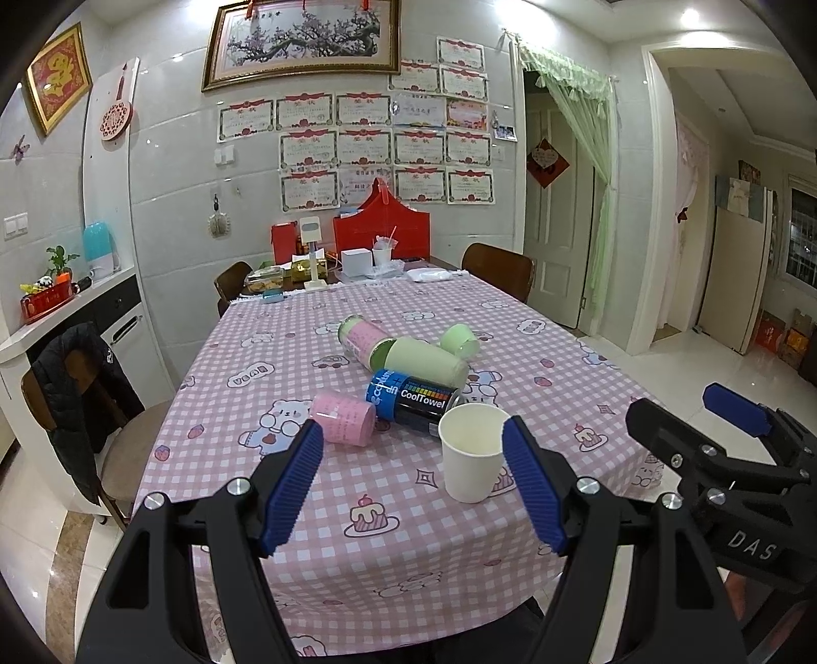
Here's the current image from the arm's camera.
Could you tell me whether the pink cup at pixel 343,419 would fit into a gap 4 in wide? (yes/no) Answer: yes
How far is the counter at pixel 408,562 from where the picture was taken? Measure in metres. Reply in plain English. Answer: The counter at pixel 408,562 sits 0.245 m from the camera.
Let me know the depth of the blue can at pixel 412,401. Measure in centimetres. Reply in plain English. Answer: In camera coordinates, the blue can at pixel 412,401 has a depth of 36.8 cm.
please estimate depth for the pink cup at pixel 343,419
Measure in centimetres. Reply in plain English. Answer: From where the picture was taken, the pink cup at pixel 343,419 is about 34.7 cm away.
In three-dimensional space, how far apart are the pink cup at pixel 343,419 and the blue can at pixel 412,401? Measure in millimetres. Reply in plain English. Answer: The actual distance between the pink cup at pixel 343,419 and the blue can at pixel 412,401 is close to 83 mm.
